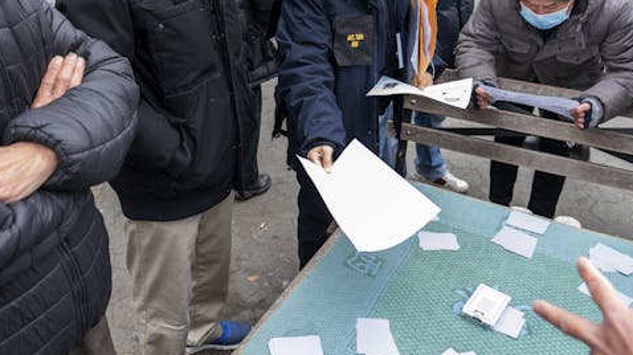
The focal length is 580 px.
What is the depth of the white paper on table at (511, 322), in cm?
173.6
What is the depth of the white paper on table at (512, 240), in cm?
210.9
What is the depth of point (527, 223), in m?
2.227
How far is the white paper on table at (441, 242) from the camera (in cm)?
211.5
